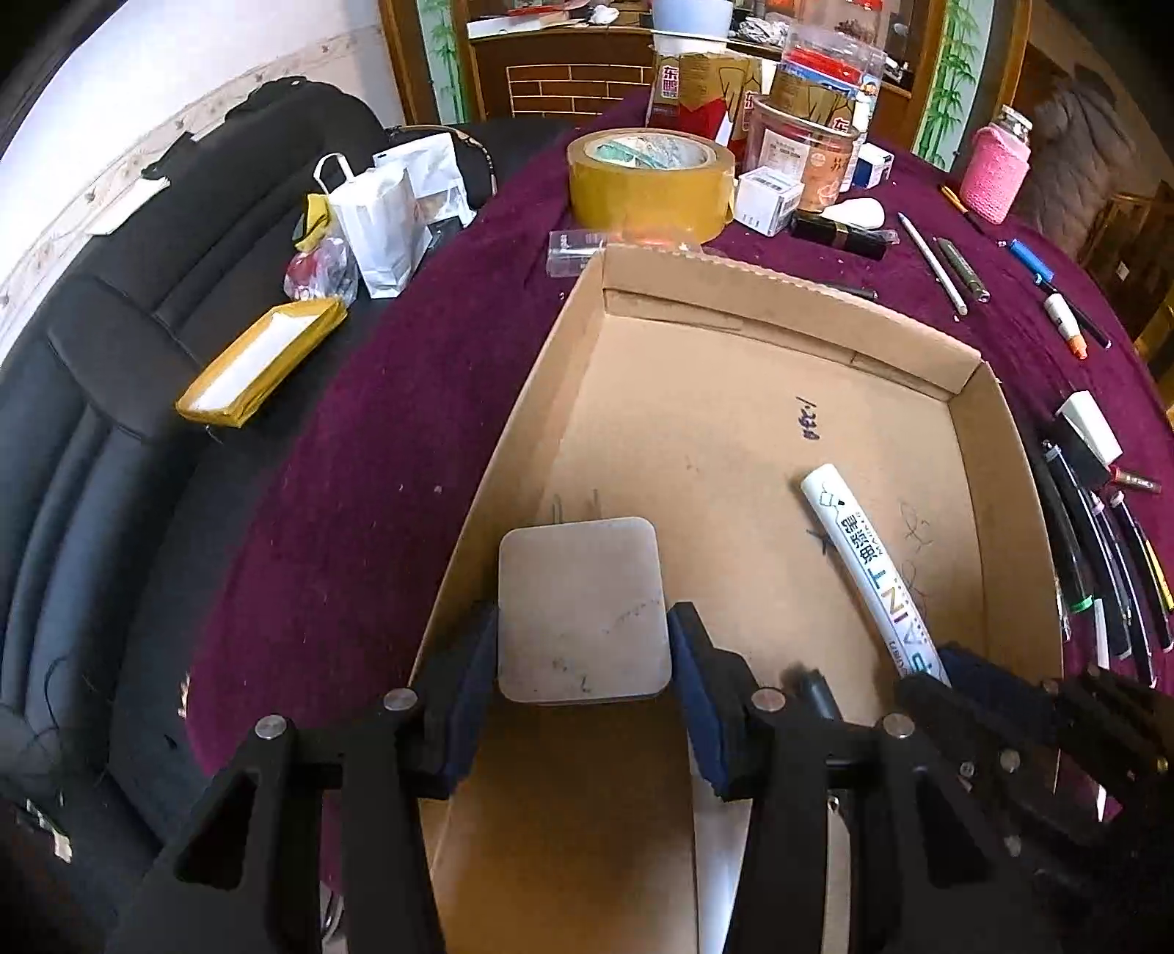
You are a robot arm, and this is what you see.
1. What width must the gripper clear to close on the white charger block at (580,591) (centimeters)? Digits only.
4.4
